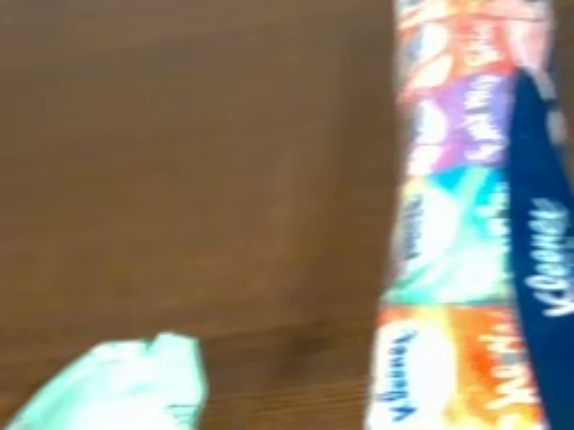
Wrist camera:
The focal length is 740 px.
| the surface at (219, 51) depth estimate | 0.47 metres. |
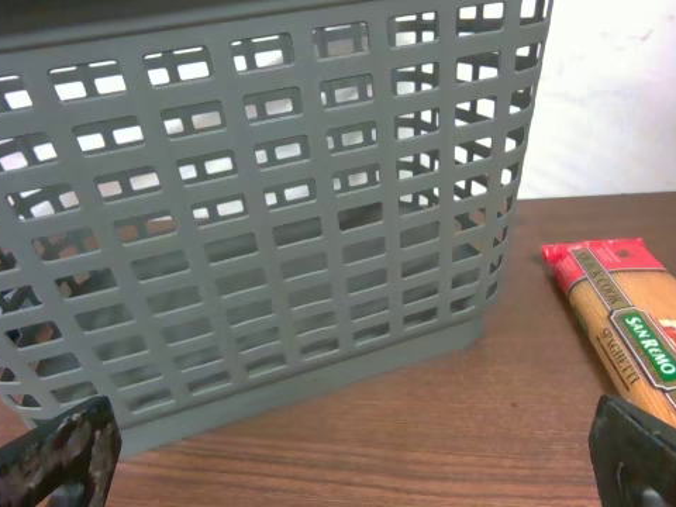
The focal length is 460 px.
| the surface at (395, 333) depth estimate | 0.32 metres. |
